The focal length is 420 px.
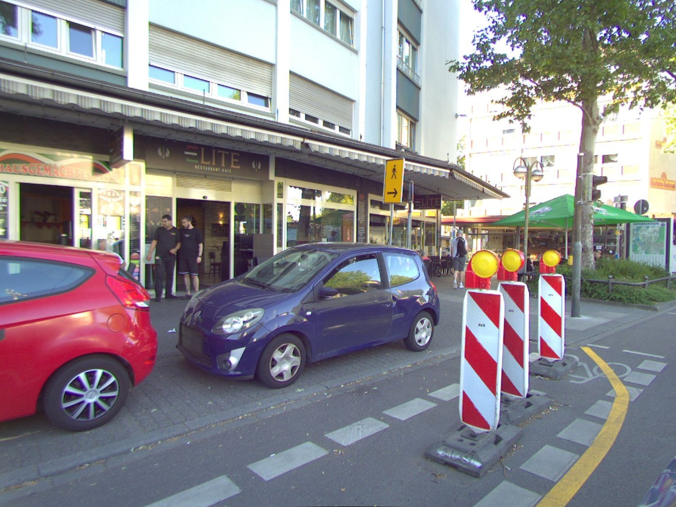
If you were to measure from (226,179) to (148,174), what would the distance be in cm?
186

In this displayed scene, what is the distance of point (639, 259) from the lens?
1248 cm

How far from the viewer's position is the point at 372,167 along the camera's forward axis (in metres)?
12.8

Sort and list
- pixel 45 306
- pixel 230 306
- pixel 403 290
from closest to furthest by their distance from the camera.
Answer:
pixel 45 306 → pixel 230 306 → pixel 403 290

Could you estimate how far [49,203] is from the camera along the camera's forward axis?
1292 cm

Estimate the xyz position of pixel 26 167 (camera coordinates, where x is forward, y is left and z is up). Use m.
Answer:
(7.74, 5.61, 1.50)

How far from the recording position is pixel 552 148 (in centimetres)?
3121

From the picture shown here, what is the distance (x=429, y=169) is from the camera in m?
11.8

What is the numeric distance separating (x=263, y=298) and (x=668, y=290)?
11557 millimetres

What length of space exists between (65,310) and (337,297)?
2.64 metres

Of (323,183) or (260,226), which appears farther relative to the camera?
(323,183)

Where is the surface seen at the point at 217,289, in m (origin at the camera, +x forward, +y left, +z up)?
(4.96, 1.41, -0.41)

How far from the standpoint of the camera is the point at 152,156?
29.8 ft

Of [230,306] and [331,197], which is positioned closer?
[230,306]

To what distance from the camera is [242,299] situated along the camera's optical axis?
14.9 feet

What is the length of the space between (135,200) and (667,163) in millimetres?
34641

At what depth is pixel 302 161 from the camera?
1166cm

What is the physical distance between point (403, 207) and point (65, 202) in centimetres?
1247

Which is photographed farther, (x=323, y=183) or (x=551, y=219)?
(x=551, y=219)

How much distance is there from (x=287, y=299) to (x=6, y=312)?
2.29m

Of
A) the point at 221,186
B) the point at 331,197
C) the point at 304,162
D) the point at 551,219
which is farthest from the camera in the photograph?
the point at 551,219

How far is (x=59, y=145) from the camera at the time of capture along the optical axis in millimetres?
8020

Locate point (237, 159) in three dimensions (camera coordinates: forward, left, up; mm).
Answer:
(10323, 2457, 2214)
